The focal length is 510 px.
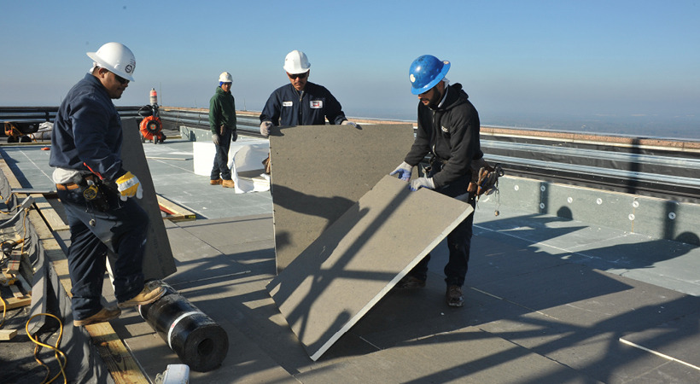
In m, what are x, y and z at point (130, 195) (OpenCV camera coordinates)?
(-1.48, 0.03, 3.46)

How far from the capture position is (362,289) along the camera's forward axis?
348 centimetres

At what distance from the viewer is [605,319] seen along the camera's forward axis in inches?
156

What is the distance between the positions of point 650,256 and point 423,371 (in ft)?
12.5

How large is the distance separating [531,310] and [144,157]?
3737 mm

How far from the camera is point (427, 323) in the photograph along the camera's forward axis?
387cm

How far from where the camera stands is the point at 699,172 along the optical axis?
236 inches

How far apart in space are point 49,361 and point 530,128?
732 centimetres

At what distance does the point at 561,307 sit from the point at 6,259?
5600mm

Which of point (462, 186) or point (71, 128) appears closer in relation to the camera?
point (71, 128)

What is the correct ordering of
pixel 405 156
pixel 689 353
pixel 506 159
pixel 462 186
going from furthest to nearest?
pixel 506 159, pixel 405 156, pixel 462 186, pixel 689 353

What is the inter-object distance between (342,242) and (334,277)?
15.9 inches

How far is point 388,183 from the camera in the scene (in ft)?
14.7

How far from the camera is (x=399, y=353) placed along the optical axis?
11.0 feet

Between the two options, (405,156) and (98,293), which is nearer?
(98,293)

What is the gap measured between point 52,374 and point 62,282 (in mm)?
910

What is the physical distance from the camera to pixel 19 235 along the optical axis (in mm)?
6703

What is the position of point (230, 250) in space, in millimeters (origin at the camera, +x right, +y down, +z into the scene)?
(-1341, 659, 5785)

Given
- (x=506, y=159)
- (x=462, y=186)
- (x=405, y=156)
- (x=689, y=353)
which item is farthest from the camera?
(x=506, y=159)

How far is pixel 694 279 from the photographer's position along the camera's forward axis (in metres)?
4.89

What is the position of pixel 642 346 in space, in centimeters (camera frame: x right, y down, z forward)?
(200, 105, 351)

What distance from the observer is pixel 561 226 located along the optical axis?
6.99 metres

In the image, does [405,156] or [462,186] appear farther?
[405,156]
